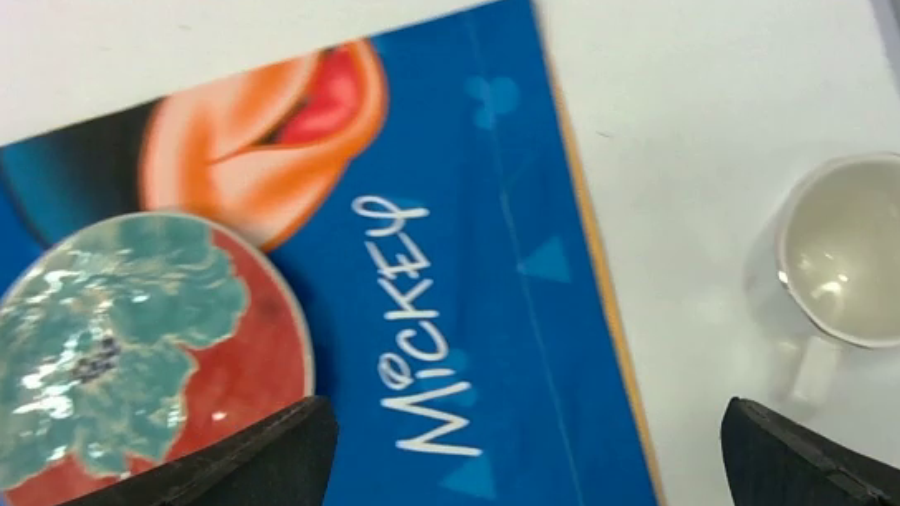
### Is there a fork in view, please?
No, there isn't.

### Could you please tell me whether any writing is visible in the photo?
Yes, there is some white lettering on a blue background.

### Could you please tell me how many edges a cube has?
Twelve edges

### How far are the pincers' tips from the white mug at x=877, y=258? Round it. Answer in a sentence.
The white mug at x=877, y=258 is located 24 centimetres from the end effector's fingertips.

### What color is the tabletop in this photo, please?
White

